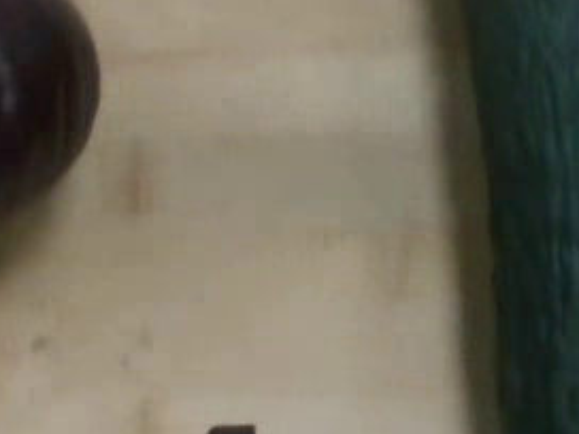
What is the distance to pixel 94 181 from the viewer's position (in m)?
0.35

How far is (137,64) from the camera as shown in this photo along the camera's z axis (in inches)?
14.27

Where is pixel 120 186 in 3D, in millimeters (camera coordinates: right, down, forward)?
(-46, -8, 355)

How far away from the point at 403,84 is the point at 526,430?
0.340 ft

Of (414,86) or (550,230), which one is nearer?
(550,230)

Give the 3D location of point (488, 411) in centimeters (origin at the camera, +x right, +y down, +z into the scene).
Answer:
(5.3, 5.2, 34.2)

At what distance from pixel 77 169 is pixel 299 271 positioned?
6.7cm

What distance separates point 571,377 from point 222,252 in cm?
10.0

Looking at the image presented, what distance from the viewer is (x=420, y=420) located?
0.34m

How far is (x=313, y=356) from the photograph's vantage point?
34.6 centimetres

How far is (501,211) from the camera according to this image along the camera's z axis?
12.78 inches

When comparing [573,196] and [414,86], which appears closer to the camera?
[573,196]

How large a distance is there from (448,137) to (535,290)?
59mm

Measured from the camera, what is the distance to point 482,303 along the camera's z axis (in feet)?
1.14

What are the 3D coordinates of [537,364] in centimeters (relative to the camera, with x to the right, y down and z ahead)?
(6.1, 3.7, 31.7)

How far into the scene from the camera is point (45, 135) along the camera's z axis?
0.995 ft

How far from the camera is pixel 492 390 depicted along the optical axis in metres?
0.34

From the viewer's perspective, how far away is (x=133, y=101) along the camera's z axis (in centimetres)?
36.0

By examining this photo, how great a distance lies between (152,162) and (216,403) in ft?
0.23
